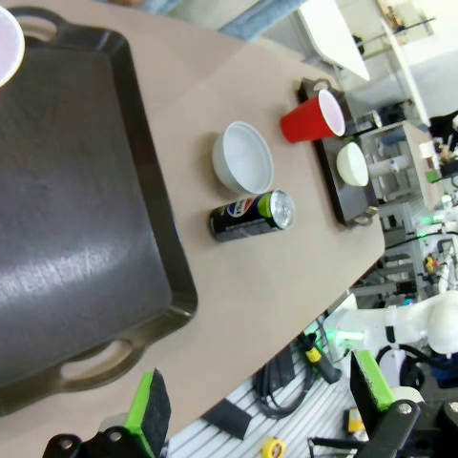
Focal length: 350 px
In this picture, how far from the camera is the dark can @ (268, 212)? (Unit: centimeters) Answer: Around 43.9 cm.
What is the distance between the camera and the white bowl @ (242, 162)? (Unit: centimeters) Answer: Looks like 56.9 cm.
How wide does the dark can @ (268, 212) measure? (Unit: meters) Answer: Roughly 0.050 m.
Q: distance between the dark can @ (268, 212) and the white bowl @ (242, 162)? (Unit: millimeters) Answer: It's about 162 mm.
